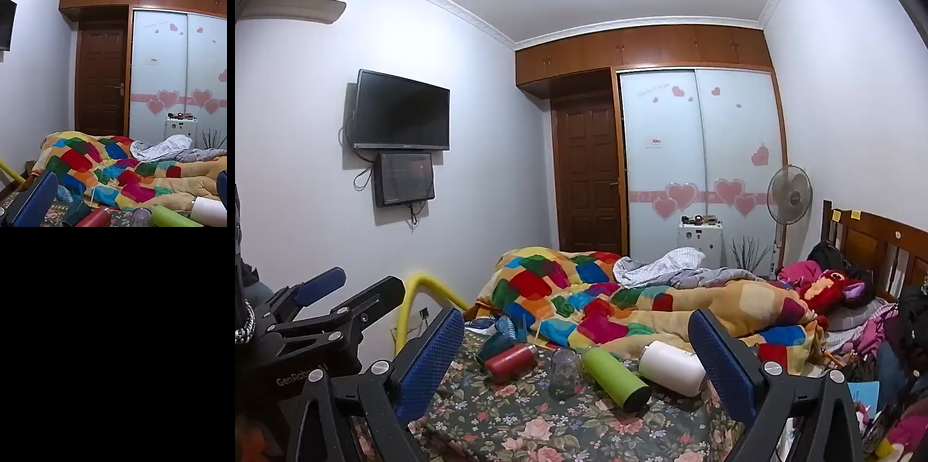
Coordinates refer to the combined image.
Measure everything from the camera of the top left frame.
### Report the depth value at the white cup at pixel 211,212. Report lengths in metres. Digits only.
0.443

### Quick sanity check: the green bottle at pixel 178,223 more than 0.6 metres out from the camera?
no

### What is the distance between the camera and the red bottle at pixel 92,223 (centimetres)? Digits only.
46.6

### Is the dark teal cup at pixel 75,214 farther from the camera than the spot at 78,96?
no

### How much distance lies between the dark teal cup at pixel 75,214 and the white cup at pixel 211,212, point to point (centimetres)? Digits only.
39.7

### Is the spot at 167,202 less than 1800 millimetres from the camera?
yes

